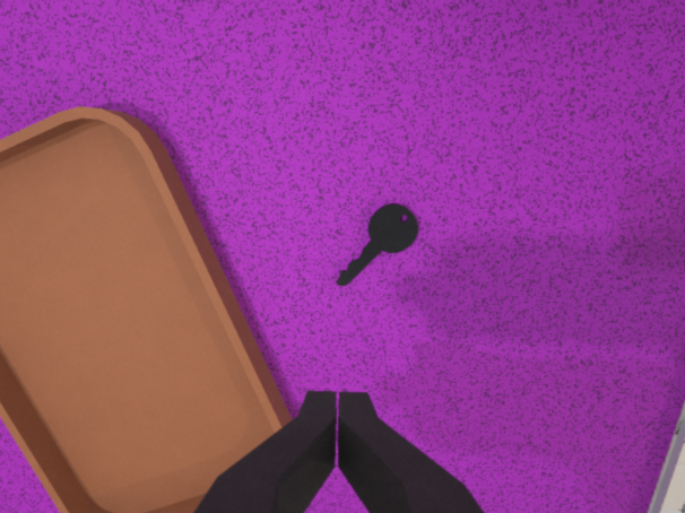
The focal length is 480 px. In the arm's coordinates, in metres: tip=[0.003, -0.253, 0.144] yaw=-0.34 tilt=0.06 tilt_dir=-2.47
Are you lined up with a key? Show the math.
Key: at (383, 238)
Where the gripper would land: (341, 307)
Offset right in the image ≈ 0.021 m
Offset up in the image ≈ 0.042 m
Image right, in the arm's axes = (cos(yaw), sin(yaw)) = (cos(-0.34), sin(-0.34)) = (0.943, -0.333)
Image up, in the arm's axes = (-sin(yaw), cos(yaw)) = (0.333, 0.943)
Move = offset right * image right + offset up * image up = 0.021 * (0.943, -0.333) + 0.042 * (0.333, 0.943) = (0.034, 0.033) m
Goal = tip + move = (0.003, -0.253) + (0.034, 0.033) = (0.037, -0.220) m
Length of the move = sqrt(0.034^2 + 0.033^2) = 0.047 m
Lined up (within 0.02 m)? 0.047 >= 0.02, so no
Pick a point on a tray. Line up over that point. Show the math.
Tray: at (106, 323)
Where the gripper would land: (341, 307)
Offset right in the image ≈ -0.135 m
Offset up in the image ≈ -0.014 m
Image right, in the arm's axes = (cos(yaw), sin(yaw)) = (cos(-0.34), sin(-0.34)) = (0.943, -0.333)
Image up, in the arm's axes = (-sin(yaw), cos(yaw)) = (0.333, 0.943)
Move = offset right * image right + offset up * image up = -0.135 * (0.943, -0.333) + (-0.014) * (0.333, 0.943) = (-0.132, 0.032) m
Goal = tip + move = (0.003, -0.253) + (-0.132, 0.032) = (-0.129, -0.221) m
Length of the move = sqrt((-0.132)^2 + 0.032^2) = 0.136 m
Already lined up (within 0.02 m)? 0.136 >= 0.02, so no
